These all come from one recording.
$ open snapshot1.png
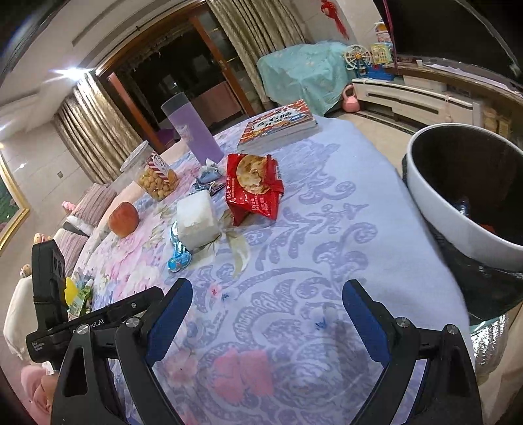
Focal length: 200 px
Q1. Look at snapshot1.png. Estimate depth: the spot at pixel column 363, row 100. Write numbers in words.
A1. One hundred forty centimetres

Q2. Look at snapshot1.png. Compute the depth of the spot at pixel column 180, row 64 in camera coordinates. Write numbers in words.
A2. Two hundred thirty-nine centimetres

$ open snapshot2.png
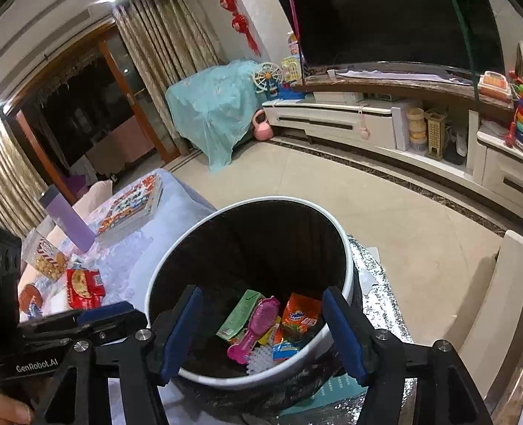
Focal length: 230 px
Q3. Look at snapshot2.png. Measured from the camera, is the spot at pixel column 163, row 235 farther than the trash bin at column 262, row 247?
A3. Yep

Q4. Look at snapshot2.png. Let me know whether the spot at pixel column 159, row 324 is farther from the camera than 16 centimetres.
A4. Nope

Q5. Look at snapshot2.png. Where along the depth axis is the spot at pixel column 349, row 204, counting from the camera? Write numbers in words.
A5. Ninety-seven centimetres

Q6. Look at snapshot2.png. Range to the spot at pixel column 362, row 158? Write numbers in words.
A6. One hundred eighteen centimetres

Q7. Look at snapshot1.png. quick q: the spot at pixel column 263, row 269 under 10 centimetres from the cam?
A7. Nope

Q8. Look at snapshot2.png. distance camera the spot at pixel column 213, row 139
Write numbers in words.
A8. One hundred seventy-six centimetres

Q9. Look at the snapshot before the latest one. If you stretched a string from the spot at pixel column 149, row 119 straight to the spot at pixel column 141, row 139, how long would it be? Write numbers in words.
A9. Ninety-one centimetres

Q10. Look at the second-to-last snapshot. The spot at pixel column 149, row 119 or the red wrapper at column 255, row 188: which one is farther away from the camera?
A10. The spot at pixel column 149, row 119

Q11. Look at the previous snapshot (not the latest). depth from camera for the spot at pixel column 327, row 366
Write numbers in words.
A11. Ten centimetres

